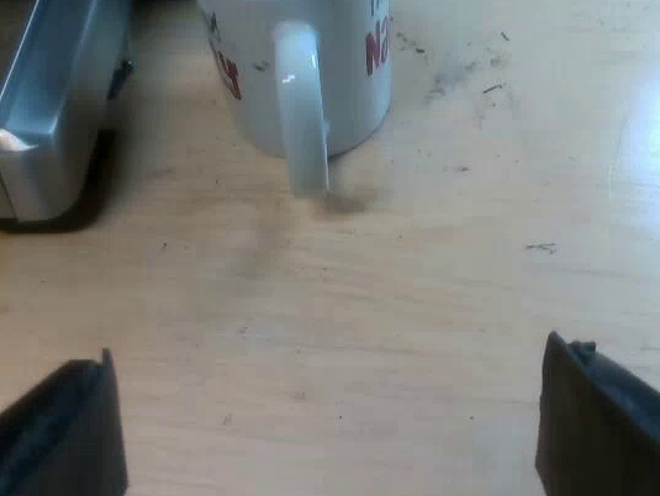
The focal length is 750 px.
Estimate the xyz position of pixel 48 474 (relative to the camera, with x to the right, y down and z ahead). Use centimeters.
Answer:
(-3.0, 2.4, 8.2)

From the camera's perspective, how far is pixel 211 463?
0.926 ft

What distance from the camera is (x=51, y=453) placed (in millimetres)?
82

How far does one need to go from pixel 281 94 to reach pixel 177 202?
0.314 feet

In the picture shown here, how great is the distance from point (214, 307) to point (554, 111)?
0.184 m

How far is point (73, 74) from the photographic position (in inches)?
12.97

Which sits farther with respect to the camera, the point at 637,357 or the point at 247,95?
the point at 247,95

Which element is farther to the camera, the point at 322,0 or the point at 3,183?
the point at 3,183

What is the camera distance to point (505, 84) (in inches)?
14.63

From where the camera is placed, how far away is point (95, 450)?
0.318 ft

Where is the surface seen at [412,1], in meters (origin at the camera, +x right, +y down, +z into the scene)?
(0.045, -0.134, 0.412)

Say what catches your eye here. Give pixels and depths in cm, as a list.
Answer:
- mug (290,41): 28.3 cm

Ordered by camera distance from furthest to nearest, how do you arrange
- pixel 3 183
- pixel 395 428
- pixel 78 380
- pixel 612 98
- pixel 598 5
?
pixel 598 5 > pixel 612 98 > pixel 3 183 > pixel 395 428 > pixel 78 380

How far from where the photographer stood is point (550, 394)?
0.108 metres

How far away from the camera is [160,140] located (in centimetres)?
37.4

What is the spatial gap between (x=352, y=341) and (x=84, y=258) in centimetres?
12.9

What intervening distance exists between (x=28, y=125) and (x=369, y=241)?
150 mm

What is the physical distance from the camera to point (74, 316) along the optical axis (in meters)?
0.323
